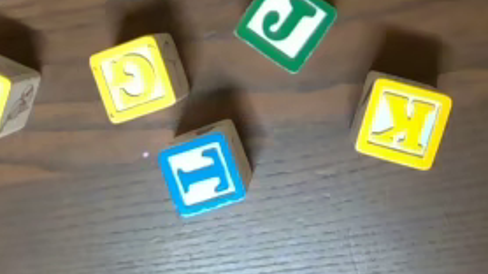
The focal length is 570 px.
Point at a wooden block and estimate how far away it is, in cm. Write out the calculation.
Location: (402, 113)
Edge pixels: (357, 108), (441, 134)
Apparent size = √((441 - 357)² + (134 - 108)²) = 88 px
Physical size ≈ 3.3 cm
Depth = focal length × physical size / apparent size = 570 × 3.3 / 88 = 21.4 cm
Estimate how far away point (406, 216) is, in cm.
25.4
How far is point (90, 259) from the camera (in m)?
0.282
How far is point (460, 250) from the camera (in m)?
0.252
